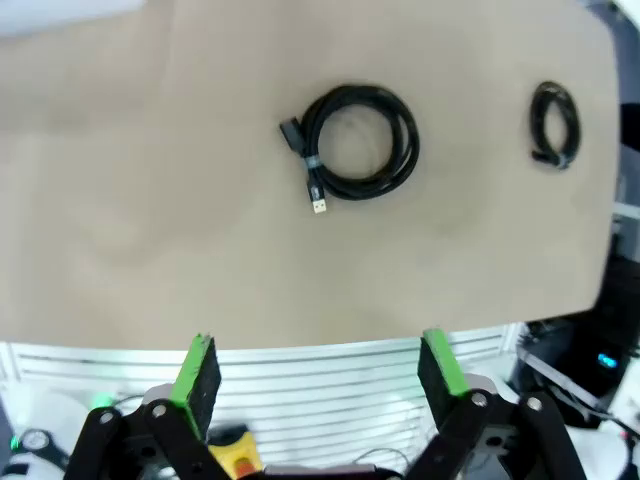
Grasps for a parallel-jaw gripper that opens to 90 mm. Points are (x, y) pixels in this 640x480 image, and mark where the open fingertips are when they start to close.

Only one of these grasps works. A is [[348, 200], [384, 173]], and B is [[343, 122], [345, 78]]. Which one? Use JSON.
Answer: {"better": "B", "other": "too_narrow"}

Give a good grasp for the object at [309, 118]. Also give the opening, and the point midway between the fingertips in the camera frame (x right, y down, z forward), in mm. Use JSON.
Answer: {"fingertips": [[293, 169], [328, 154]], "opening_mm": 39, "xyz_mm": [-6, -85, 354]}

